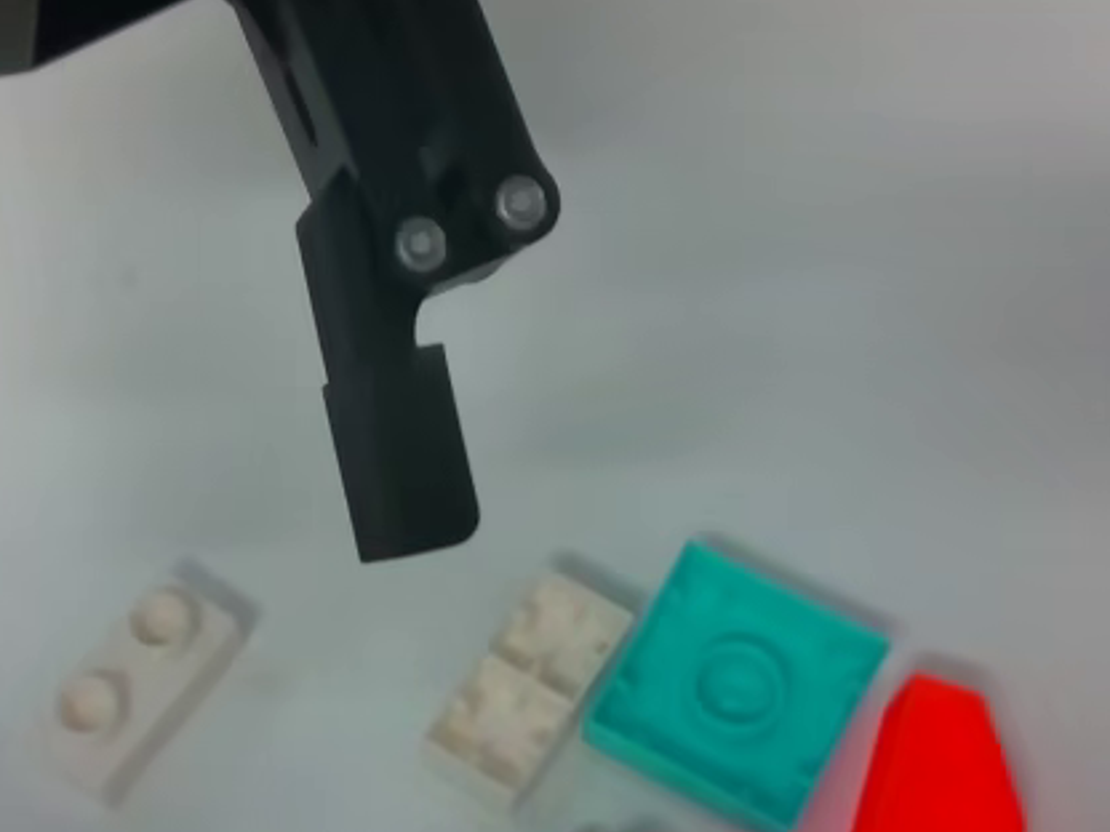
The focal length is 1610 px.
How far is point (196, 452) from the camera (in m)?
0.251
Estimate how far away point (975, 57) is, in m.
0.269
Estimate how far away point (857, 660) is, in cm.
22.4
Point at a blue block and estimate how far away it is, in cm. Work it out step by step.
Position in the image: (737, 684)
Endpoints: (680, 790), (787, 587)
Apparent size = √((787 - 680)² + (790 - 587)²) = 229 px
Real size ≈ 3.3 cm
Depth = focal length × real size / apparent size = 1610 × 3.3 / 229 = 23.2 cm
